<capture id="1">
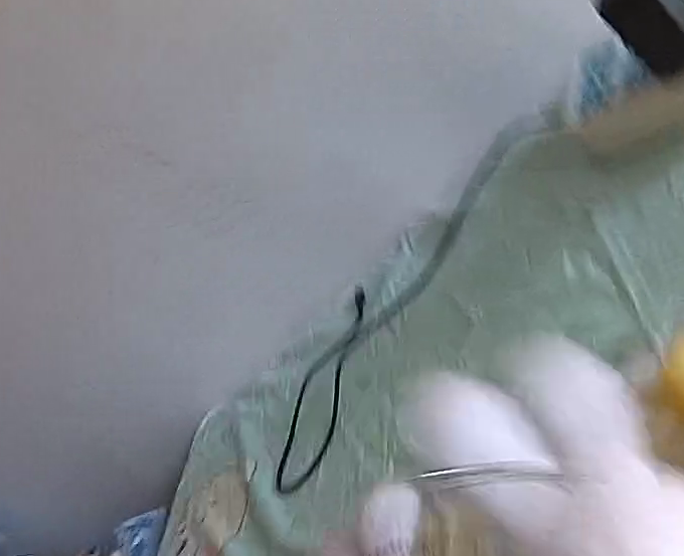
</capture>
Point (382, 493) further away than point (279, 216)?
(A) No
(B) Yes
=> A
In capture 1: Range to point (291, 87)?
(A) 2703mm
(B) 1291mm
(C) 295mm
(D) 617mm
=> D
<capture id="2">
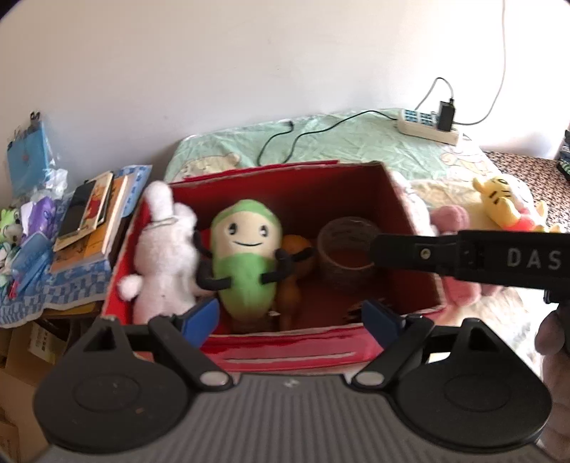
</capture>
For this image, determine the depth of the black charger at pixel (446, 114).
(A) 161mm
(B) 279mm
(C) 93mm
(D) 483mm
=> D
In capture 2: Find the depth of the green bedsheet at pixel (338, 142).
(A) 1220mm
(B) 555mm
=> B
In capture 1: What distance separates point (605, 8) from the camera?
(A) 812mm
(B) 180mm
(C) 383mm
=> C
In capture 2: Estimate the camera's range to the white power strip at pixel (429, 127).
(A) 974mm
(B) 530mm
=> B
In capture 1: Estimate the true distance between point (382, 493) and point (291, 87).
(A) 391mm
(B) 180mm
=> A
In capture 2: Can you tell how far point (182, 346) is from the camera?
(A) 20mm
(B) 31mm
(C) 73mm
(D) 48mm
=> C
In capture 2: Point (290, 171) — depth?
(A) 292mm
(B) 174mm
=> A
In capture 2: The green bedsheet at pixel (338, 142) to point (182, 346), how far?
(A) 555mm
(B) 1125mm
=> A
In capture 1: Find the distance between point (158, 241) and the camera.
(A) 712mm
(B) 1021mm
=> A
